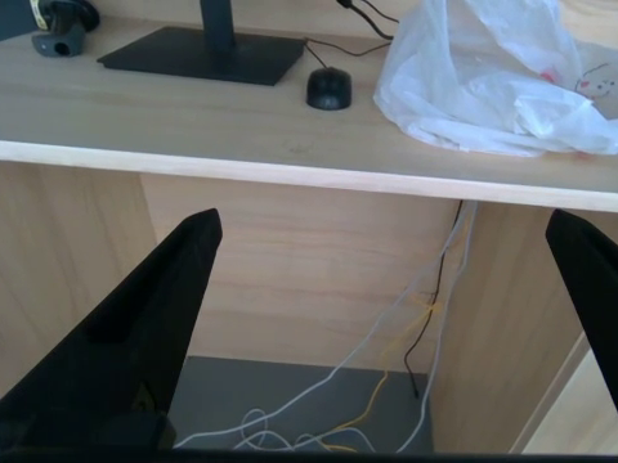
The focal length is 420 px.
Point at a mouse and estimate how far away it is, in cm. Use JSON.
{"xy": [326, 94], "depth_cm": 43.4}
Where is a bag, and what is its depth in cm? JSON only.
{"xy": [495, 85], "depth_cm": 33.3}
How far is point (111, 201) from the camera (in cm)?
75.7
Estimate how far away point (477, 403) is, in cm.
75.9
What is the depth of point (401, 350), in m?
1.118
